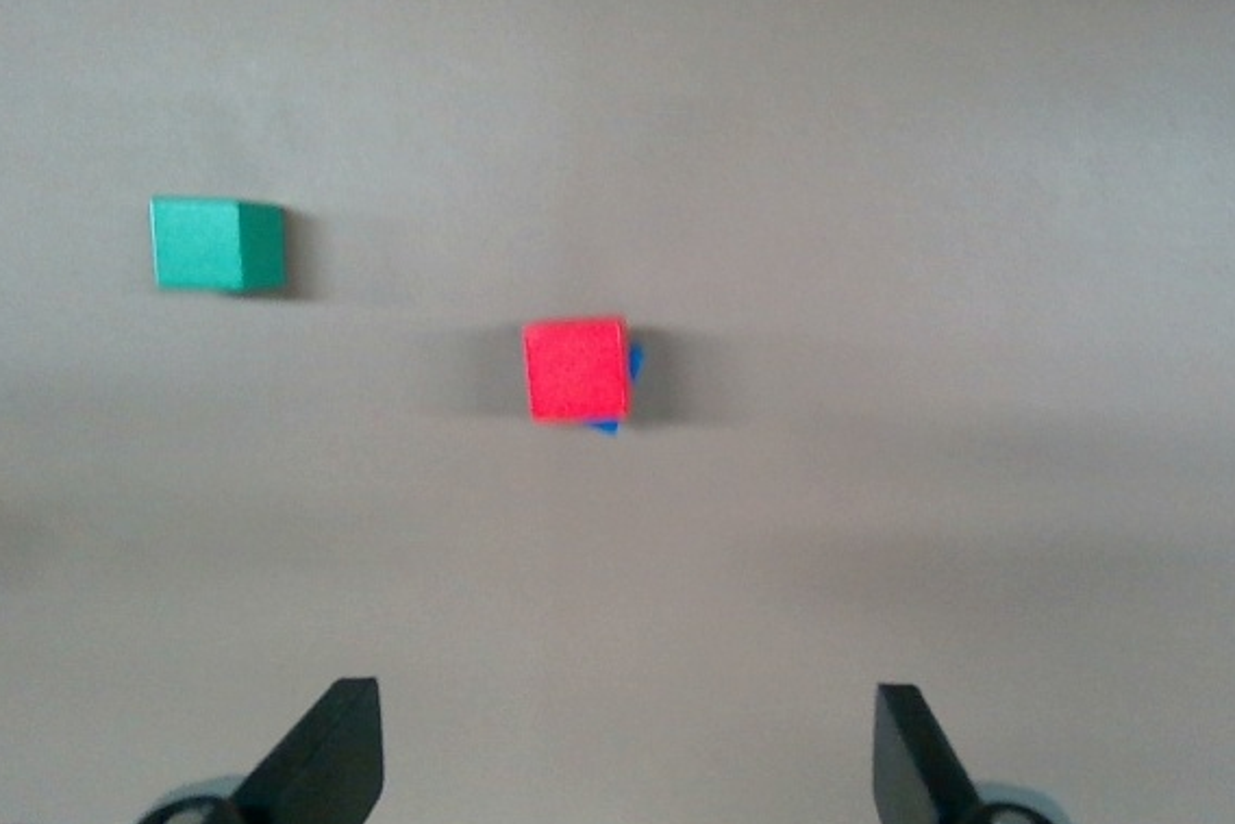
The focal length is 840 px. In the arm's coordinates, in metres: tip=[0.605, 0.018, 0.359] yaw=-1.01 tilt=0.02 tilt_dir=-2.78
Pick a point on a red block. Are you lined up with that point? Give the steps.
Red block: pixel (579, 357)
Where the gripper would land: (672, 415)
Offset right in the image ~ -0.046 m
Offset up in the image ~ 0.043 m
Image right, in the arm's axes = (cos(yaw), sin(yaw)) = (cos(-1.01), sin(-1.01)) = (0.532, -0.847)
Image up, in the arm's axes = (-sin(yaw), cos(yaw)) = (0.847, 0.532)
Move = offset right * image right + offset up * image up = -0.046 * (0.532, -0.847) + 0.043 * (0.847, 0.532) = (0.012, 0.062) m
New position = tip + move = (0.605, 0.018) + (0.012, 0.062) = (0.617, 0.080) m
Distance to move = sqrt(0.012**2 + 0.062**2) = 0.063 m
Lined up (within 0.02 m)? 0.063 >= 0.02, so no
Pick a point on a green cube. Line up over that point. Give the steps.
Green cube: pixel (216, 244)
Where the gripper would land: (672, 415)
Offset right in the image ~ -0.250 m
Offset up in the image ~ 0.105 m
Image right, in the arm's axes = (cos(yaw), sin(yaw)) = (cos(-1.01), sin(-1.01)) = (0.532, -0.847)
Image up, in the arm's axes = (-sin(yaw), cos(yaw)) = (0.847, 0.532)
Move = offset right * image right + offset up * image up = -0.250 * (0.532, -0.847) + 0.105 * (0.847, 0.532) = (-0.044, 0.268) m
New position = tip + move = (0.605, 0.018) + (-0.044, 0.268) = (0.561, 0.286) m
Distance to move = sqrt((-0.044)**2 + 0.268**2) = 0.272 m
Already lined up (within 0.02 m)? 0.272 >= 0.02, so no
